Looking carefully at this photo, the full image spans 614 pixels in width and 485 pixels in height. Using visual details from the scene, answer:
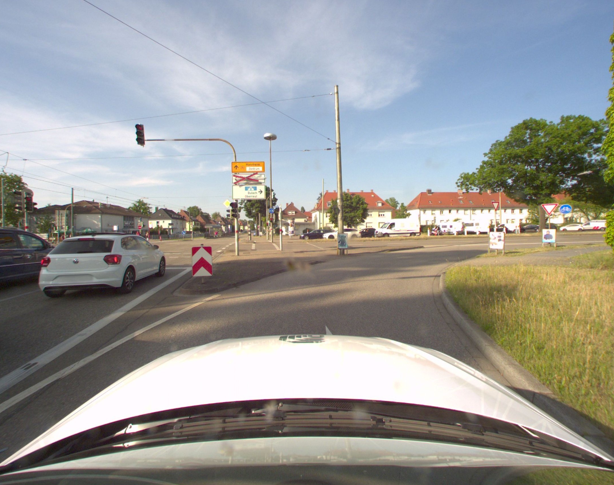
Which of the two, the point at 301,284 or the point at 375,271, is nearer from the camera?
the point at 301,284

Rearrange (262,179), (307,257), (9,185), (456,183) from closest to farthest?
(307,257), (262,179), (456,183), (9,185)

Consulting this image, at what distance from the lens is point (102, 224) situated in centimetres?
6614

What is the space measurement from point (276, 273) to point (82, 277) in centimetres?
536

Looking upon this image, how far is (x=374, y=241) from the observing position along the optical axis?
1151 inches

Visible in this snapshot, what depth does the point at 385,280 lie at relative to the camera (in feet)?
27.8

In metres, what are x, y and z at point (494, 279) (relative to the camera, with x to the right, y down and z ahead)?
(4.38, 0.85, 6.66)

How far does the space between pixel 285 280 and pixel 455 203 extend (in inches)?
3203

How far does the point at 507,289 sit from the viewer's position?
228 inches

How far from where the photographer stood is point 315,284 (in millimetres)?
7756

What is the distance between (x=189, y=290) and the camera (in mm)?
6754

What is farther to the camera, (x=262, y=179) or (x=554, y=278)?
(x=262, y=179)

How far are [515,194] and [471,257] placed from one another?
28.0 m

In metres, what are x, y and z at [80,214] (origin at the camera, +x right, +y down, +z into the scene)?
(-54.45, -6.59, 64.28)

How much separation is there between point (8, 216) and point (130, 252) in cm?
7880

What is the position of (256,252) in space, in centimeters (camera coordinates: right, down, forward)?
(-345, 65, 1858)

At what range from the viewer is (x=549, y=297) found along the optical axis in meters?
5.11

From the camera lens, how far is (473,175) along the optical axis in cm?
3784

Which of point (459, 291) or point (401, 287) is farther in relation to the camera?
point (401, 287)

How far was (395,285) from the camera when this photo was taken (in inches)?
303

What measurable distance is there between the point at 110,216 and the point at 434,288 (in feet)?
272

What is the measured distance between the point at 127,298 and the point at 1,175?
3179 inches

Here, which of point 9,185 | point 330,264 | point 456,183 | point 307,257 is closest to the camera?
point 330,264
